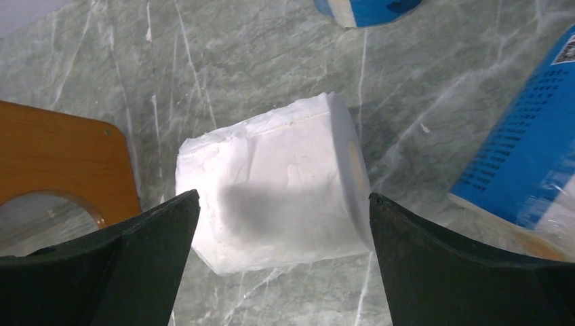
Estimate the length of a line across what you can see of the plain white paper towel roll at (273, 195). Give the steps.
Physical span ~ 9.0 cm
Endpoints: (254, 116), (291, 265)
Apparent span = sqrt((291 - 254)**2 + (265 - 116)**2) = 154 px
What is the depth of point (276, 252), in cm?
16.8
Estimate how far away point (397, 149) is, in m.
0.229
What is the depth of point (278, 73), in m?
0.270
